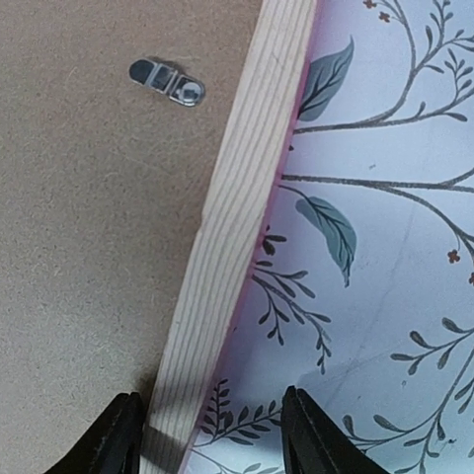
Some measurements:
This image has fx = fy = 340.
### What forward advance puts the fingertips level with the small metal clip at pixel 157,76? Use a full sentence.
Only counting the approach direction, the small metal clip at pixel 157,76 is forward of the fingertip plane by 4.2 cm.

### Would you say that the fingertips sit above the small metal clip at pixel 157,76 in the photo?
No.

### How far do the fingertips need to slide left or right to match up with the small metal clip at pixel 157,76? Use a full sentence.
The lateral move that lines the hand up with the small metal clip at pixel 157,76 is 1.6 cm left.

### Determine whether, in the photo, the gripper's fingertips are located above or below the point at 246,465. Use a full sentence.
In the photo, the gripper's fingertips are above the point at 246,465.

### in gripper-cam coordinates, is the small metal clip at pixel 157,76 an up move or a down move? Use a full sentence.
Per the wrist feed, pointing the jaws at the small metal clip at pixel 157,76 needs a move up.

